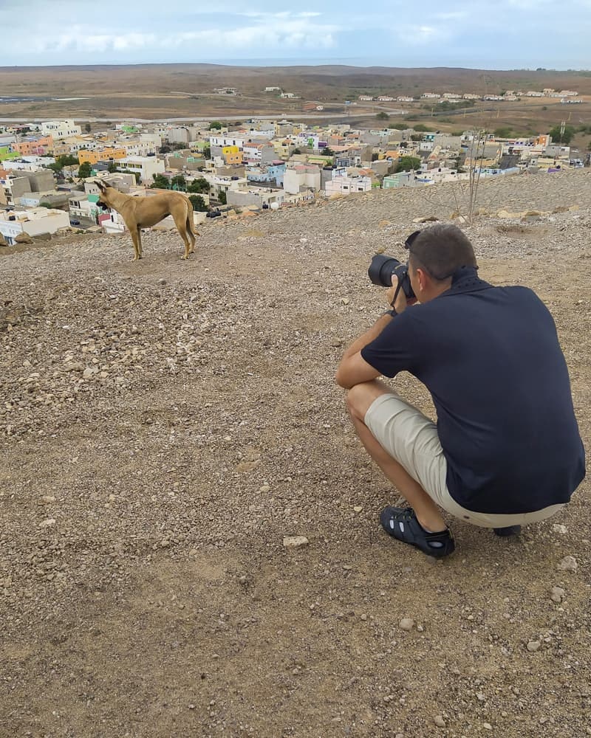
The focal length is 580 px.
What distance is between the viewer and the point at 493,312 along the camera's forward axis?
1744 millimetres

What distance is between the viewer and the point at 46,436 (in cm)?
304

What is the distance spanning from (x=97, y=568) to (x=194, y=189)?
32.2 m

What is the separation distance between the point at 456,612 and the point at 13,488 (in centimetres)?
196

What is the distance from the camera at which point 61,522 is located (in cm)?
238

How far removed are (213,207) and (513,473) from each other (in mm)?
26420

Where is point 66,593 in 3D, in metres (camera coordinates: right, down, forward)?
(-0.80, 0.79, 2.03)

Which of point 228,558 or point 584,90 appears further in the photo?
point 584,90

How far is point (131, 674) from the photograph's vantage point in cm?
172

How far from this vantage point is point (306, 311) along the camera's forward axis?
14.9ft

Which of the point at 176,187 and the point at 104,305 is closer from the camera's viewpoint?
the point at 104,305

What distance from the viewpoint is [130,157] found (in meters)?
45.2

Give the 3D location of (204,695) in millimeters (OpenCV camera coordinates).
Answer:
(-260, 931, 1646)

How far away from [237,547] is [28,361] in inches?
94.4

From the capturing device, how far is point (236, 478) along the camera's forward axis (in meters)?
2.63

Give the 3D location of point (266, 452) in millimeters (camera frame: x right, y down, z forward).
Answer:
(-142, 408, 2812)

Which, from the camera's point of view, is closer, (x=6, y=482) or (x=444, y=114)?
(x=6, y=482)

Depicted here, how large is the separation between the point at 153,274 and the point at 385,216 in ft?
14.9

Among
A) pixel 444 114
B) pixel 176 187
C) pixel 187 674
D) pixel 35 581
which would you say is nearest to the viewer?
pixel 187 674

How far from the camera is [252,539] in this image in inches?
88.9

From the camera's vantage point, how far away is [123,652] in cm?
179

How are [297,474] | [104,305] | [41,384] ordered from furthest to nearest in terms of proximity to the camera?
[104,305], [41,384], [297,474]

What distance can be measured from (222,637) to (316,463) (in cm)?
103
